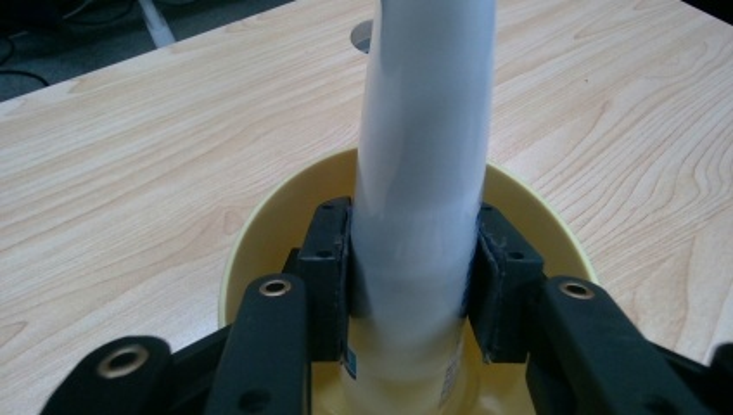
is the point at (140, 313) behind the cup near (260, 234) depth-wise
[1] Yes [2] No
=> [1]
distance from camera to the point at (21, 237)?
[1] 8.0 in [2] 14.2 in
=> [1]
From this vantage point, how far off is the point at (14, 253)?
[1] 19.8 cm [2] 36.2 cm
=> [1]
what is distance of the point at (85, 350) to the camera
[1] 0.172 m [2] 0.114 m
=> [1]
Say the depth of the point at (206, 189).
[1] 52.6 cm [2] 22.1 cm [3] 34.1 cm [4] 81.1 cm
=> [2]
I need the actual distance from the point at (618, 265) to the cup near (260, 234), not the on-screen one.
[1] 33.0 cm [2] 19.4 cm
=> [2]
